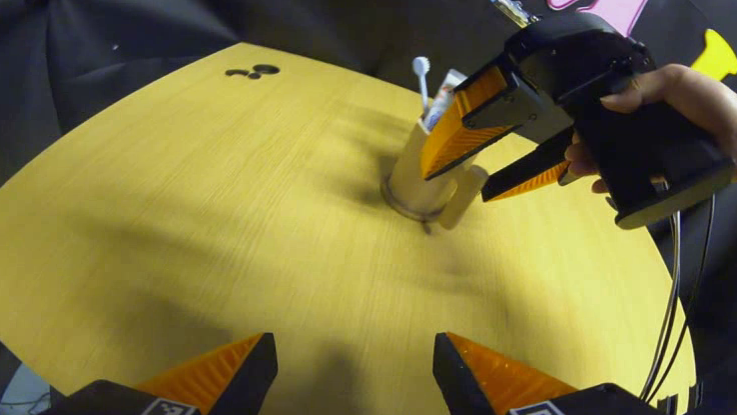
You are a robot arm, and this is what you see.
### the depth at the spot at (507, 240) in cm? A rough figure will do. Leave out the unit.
39

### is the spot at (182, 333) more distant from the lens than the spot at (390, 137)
Nope

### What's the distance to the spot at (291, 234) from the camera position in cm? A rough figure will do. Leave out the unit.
30

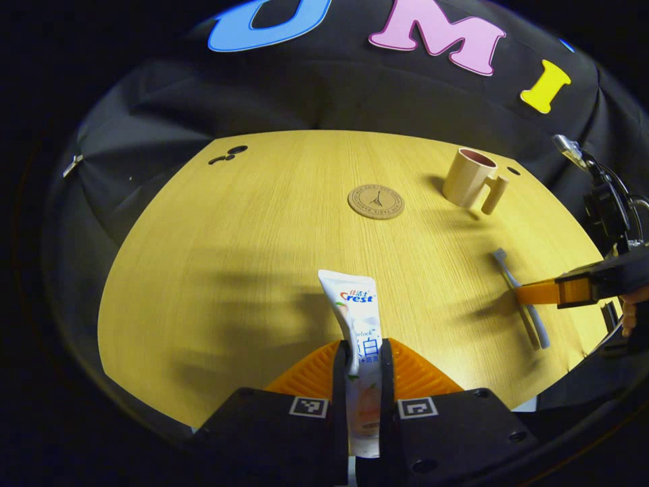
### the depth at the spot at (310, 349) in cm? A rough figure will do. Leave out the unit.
18

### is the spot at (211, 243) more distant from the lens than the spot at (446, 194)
Nope

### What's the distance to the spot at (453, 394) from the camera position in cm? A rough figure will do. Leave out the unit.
5

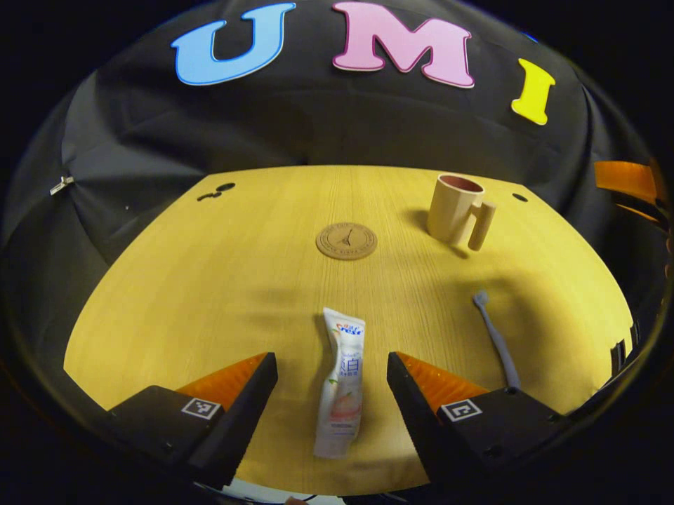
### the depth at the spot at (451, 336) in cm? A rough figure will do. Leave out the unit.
20

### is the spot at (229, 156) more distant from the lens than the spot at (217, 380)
Yep

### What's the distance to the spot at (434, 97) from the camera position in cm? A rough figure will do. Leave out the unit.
39

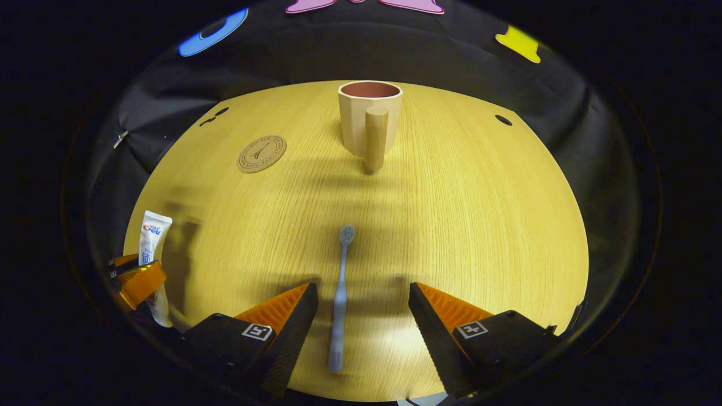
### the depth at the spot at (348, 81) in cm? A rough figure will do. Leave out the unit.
42

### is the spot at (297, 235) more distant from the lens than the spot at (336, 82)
Nope

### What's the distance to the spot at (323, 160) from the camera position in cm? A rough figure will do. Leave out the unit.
24

